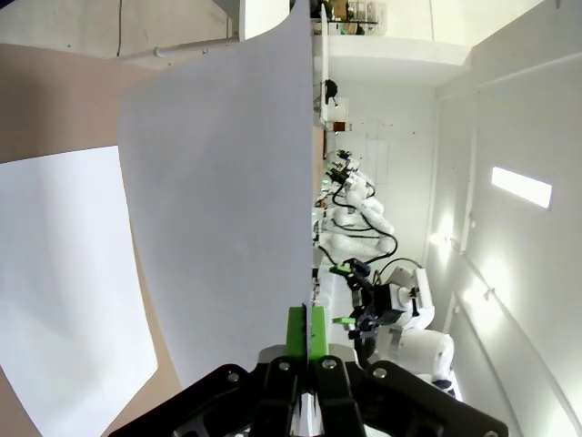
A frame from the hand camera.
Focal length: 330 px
Q: Estimate the distance that separates the bright rectangular light panel near 521,187 and point 100,221. Measure in m.
A: approximately 2.74 metres
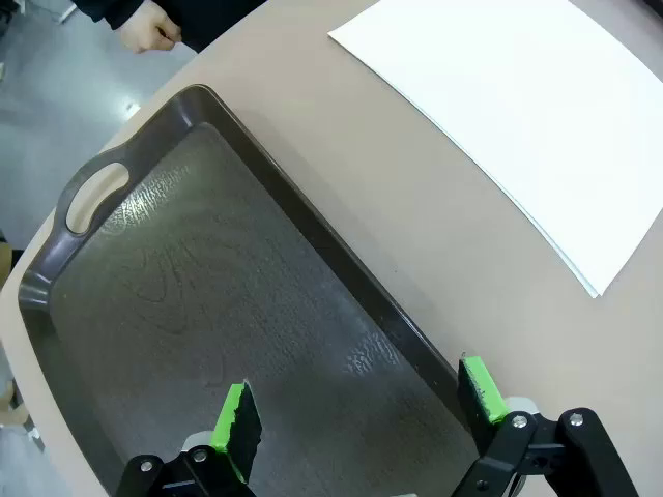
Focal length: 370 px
Q: Estimate the distance that separates the tray near 155,202 and point 350,25. Measure in m.
A: approximately 0.22 metres
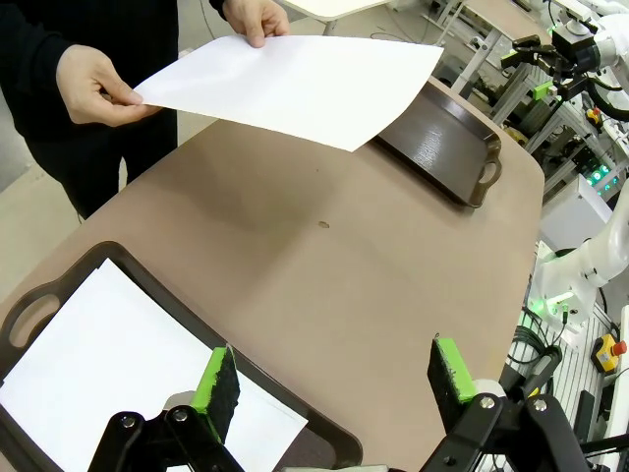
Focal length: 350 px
Q: Estimate the distance that separates point 571,32 and the tray sheet near 108,370. Measure in m.
A: approximately 0.82 metres
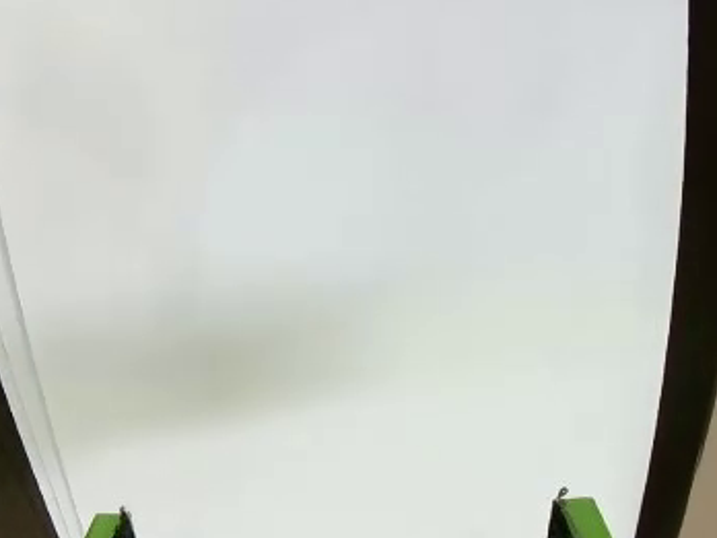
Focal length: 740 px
Q: Estimate the distance that separates the paper near 328,198 and point 615,29. Measure in m.
A: approximately 0.11 metres
